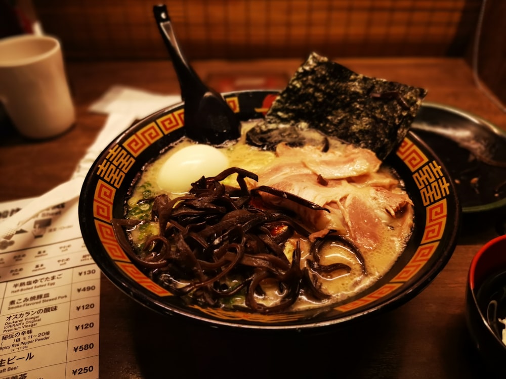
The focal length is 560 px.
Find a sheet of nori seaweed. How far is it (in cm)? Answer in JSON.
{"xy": [346, 105], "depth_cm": 37.0}
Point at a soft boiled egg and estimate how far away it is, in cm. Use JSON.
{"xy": [191, 167], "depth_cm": 34.2}
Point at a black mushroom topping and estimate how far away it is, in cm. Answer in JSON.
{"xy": [222, 243], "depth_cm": 28.8}
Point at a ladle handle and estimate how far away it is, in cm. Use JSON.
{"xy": [177, 53], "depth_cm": 36.5}
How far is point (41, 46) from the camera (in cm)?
43.8
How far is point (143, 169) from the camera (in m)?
0.35
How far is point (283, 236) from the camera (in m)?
0.30
